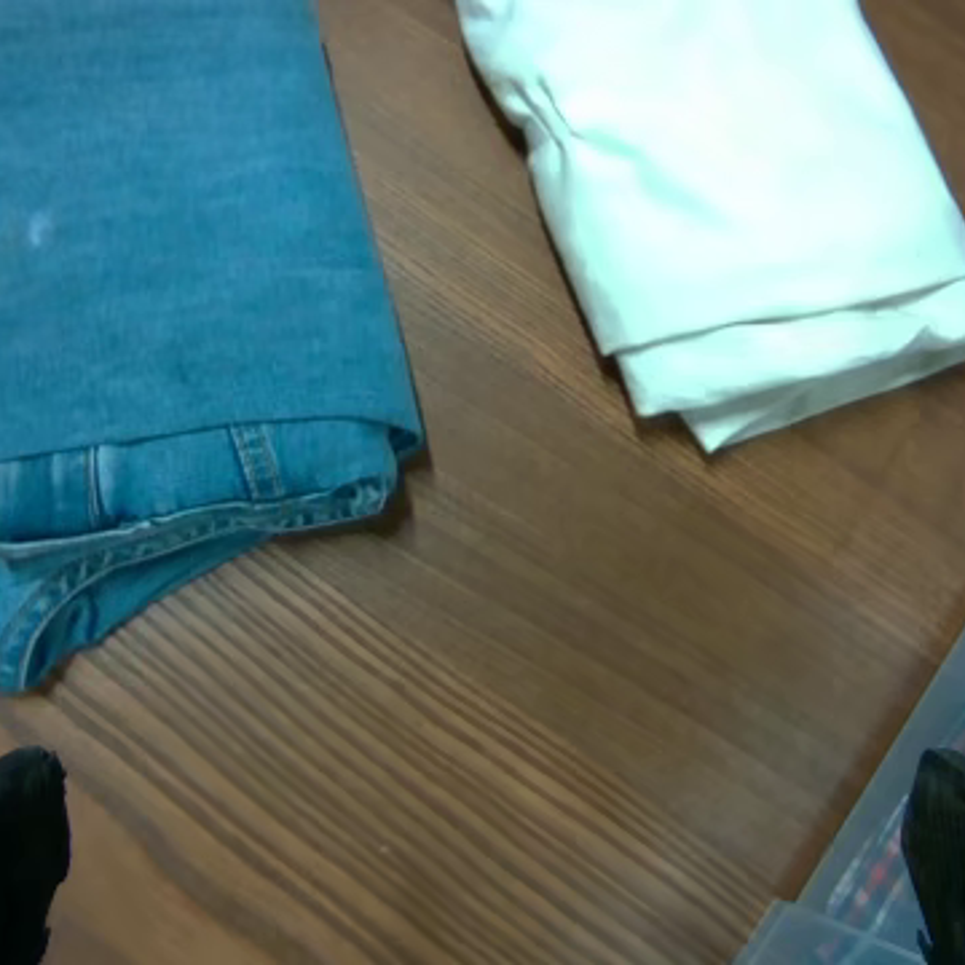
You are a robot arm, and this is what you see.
Prompt: How far is it, along the gripper's heading, from the fingertips to the cream garment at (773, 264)?
[A] 199.9 centimeters
[B] 54.3 centimeters
[C] 104.2 centimeters
[D] 28.3 centimeters
Response: [D]

Prompt: Should you shift left or right to be lined up with the cream garment?
[A] right
[B] left
Response: [A]

Prompt: Distance, please: fingertips to the jeans at (159, 411).
[A] 23.9 centimeters
[B] 14.1 centimeters
Response: [A]

